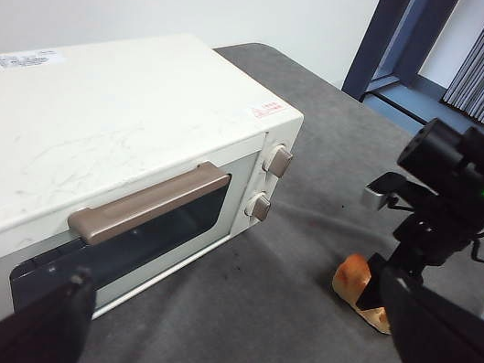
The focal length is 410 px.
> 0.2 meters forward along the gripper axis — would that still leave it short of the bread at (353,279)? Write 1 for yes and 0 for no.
1
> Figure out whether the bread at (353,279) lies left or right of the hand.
right
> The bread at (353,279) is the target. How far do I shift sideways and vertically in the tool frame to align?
right: 0.142 meters / down: 0.225 meters
